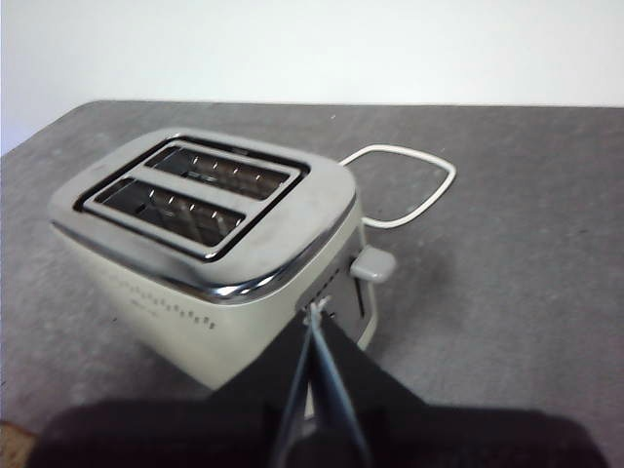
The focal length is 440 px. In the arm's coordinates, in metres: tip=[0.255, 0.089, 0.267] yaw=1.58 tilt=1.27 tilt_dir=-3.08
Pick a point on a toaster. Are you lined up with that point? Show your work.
Toaster: pixel (219, 265)
Where the gripper would land if lowered vertically: below the image
Offset right in the image ≈ -0.075 m
Offset up in the image ≈ 0.112 m
Image right, in the arm's axes = (cos(yaw), sin(yaw)) = (cos(1.58), sin(1.58)) = (-0.009, 1.000)
Image up, in the arm's axes = (-sin(yaw), cos(yaw)) = (-1.000, -0.009)
Move = offset right · image right + offset up · image up = -0.075 · (-0.009, 1.000) + 0.112 · (-1.000, -0.009) = (-0.111, -0.076) m
Target = tip + move = (0.255, 0.089) + (-0.111, -0.076) = (0.144, 0.013) m
Length of the move = √((-0.111)² + (-0.076)²) = 0.135 m
Lined up (within 0.02 m)? 0.135 ≥ 0.02, so no
